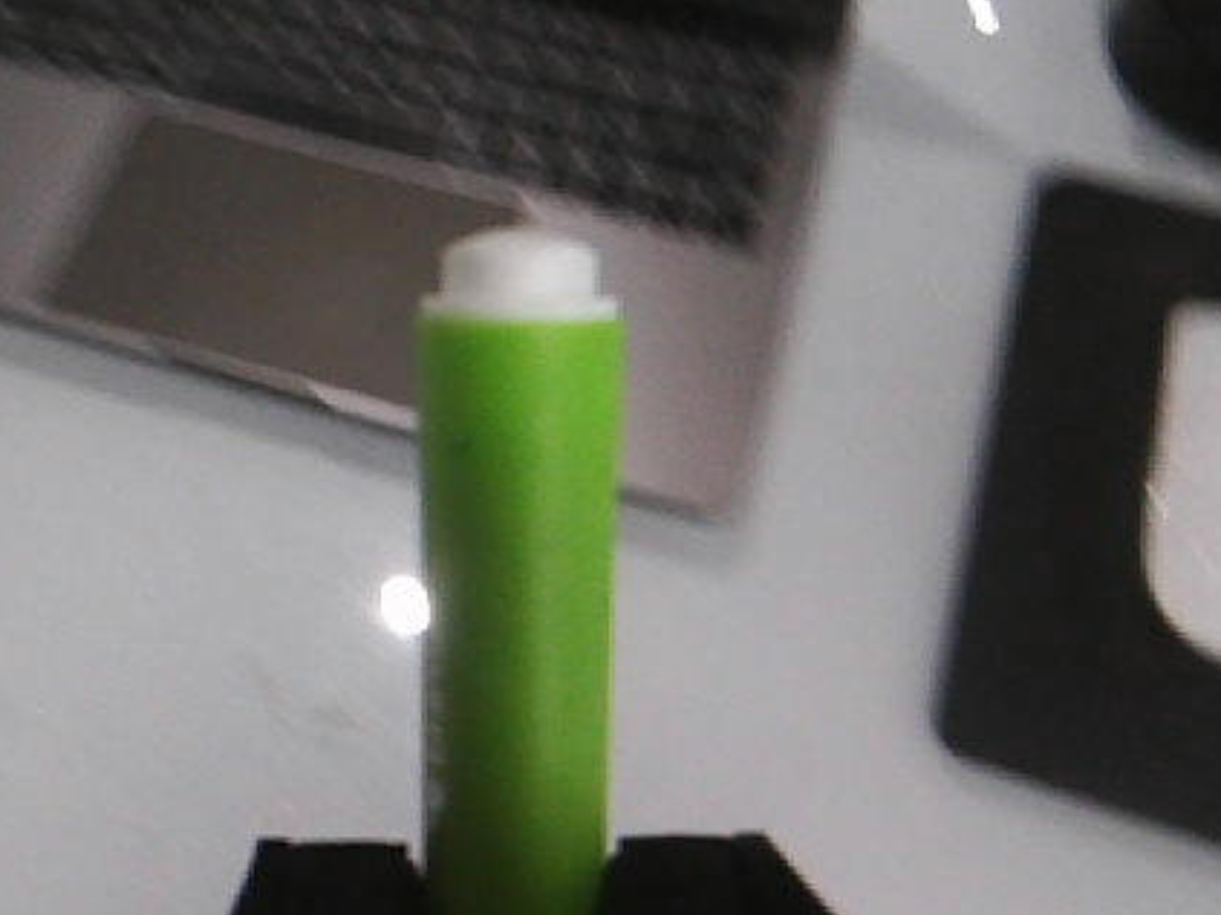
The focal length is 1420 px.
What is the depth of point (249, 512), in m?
0.412
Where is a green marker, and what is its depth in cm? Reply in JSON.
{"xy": [521, 339], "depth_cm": 9.2}
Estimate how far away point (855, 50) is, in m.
0.496
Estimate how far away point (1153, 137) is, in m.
0.481
